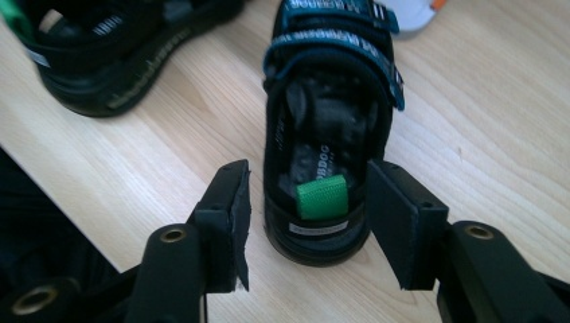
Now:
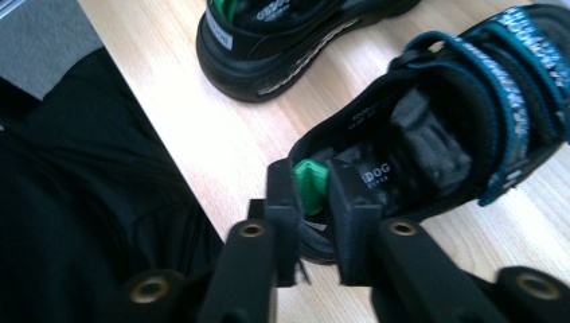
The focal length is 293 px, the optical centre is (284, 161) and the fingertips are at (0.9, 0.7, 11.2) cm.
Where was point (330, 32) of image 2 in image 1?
[167, 43]
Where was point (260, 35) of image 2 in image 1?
[69, 50]
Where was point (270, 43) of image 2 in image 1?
[90, 57]
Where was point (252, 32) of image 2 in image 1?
[59, 48]
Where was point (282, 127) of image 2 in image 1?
[143, 134]
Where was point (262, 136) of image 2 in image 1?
[126, 146]
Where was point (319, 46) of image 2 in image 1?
[160, 57]
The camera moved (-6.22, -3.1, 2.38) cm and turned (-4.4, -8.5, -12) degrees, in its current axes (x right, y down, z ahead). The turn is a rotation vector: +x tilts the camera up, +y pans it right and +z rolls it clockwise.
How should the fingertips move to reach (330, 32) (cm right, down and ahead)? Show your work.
Same point in image 1: (167, 43)
Lens distortion: small
Without the rotation = (167, 43) rotated by (4.4, 8.5, 12) degrees = (240, 4)
Disparity in x = 240 - 330 = -90 px
Pixels from centre = 240 - 284 = -44 px
Depth = (focal length * move right - pixels from centre * move ahead) / disparity = (293 * (-6.22) - (-44) * 2.38) / (-90) = (-1822.46 - (-104.72)) / (-90) = -1717.74 / (-90) = 19.1 cm
Right of the camera = (x - centre x) * depth / focal length = (330 - 284) * 19.1 / 293 = 3.0 cm
Down from the camera = (y - centre y) * depth / focal length = (32 - 161) * 19.1 / 293 = -8.4 cm
Offset = (right, down, depth) - fingertips = (3.0, -8.4, 19.1) - (0.9, 0.7, 11.2) = (2.1, -9.1, 7.9) cm
Would closing now pinch that exact spot? no
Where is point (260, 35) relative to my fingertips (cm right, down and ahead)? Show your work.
Same point in image 1: (69, 50)
Lens distortion: small
Without the rotation = (69, 50) rotated by (4.4, 8.5, 12) degrees = (151, -2)
Disparity in x = 151 - 260 = -109 px
Pixels from centre = 151 - 284 = -133 px
Depth = (focal length * move right - pixels from centre * move ahead) / disparity = (293 * (-6.22) - (-133) * 2.38) / (-109) = (-1822.46 - (-316.54)) / (-109) = -1505.92 / (-109) = 13.8 cm
Right of the camera = (x - centre x) * depth / focal length = (260 - 284) * 13.8 / 293 = -1.1 cm
Down from the camera = (y - centre y) * depth / focal length = (35 - 161) * 13.8 / 293 = -5.9 cm
Offset = (right, down, depth) - fingertips = (-1.1, -5.9, 13.8) - (0.9, 0.7, 11.2) = (-2.0, -6.6, 2.6) cm
Would closing now pinch that exact spot? no
